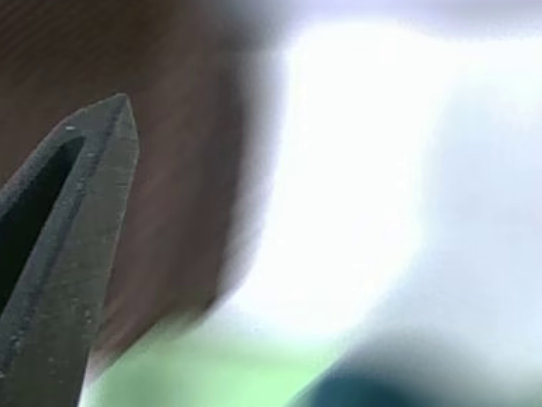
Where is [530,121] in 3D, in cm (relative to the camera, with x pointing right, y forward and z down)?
(12.0, 41.4, -3.8)

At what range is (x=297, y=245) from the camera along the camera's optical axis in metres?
0.448

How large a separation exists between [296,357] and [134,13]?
0.196m

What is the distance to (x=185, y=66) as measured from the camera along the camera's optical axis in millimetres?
373

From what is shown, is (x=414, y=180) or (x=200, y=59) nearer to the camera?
(x=200, y=59)

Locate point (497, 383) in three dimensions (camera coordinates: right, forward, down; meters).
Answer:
(0.095, 0.376, 0.075)

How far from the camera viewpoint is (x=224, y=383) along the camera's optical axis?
1.459ft

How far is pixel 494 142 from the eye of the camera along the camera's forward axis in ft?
1.366

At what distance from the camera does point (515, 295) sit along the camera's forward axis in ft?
1.264

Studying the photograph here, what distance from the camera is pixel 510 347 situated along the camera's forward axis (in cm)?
37.8

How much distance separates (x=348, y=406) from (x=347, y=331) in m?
0.113

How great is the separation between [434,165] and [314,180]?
0.205ft

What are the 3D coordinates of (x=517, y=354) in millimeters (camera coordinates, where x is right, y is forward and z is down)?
(103, 376, 63)

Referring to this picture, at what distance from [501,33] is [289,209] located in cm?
13.5

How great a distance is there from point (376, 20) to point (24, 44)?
8.71 inches

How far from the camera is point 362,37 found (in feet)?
1.538

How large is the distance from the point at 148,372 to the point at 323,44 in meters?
0.190

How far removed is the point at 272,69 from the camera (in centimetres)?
49.0

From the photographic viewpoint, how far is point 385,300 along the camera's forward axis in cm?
41.6
